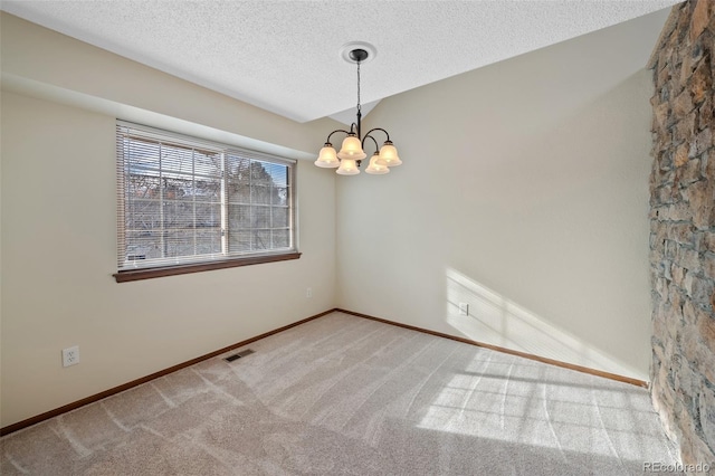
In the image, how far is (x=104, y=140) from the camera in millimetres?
2281

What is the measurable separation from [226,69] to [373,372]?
9.05 feet

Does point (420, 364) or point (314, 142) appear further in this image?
point (314, 142)

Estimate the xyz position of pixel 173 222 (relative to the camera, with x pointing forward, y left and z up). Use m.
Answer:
(2.74, 1.68, 0.14)

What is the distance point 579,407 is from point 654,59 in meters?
2.57

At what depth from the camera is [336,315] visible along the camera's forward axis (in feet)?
13.9

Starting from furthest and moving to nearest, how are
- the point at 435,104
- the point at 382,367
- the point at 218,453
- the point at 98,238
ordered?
the point at 435,104 > the point at 382,367 > the point at 98,238 > the point at 218,453

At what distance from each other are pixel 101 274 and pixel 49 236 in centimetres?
40

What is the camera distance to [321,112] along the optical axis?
3117mm

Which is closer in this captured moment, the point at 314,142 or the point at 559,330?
the point at 559,330

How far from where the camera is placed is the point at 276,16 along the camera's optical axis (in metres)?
1.67

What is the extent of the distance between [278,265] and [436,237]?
6.24ft

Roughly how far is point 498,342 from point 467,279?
70cm

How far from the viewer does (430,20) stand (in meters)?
1.69

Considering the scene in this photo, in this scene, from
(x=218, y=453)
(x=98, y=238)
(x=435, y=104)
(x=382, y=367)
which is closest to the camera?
(x=218, y=453)

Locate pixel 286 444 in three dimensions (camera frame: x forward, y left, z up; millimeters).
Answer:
(1801, 427, -1242)

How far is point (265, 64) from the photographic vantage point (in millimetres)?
2193

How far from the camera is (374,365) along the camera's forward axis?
278 centimetres

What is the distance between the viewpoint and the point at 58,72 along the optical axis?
1879 millimetres

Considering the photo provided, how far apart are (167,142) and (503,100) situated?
321 cm

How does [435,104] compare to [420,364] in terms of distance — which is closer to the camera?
[420,364]

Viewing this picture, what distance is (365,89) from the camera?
2580 mm

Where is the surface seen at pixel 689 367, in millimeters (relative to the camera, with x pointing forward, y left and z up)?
(1549, -1722, -668)
